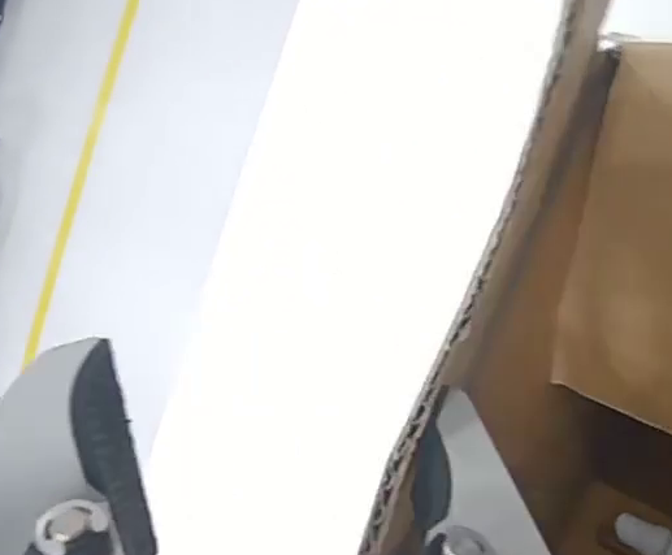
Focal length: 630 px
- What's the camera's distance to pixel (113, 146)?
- 6.7 ft.
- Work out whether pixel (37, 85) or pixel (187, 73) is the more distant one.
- Pixel (37, 85).
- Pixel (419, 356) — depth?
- 1.4 ft.
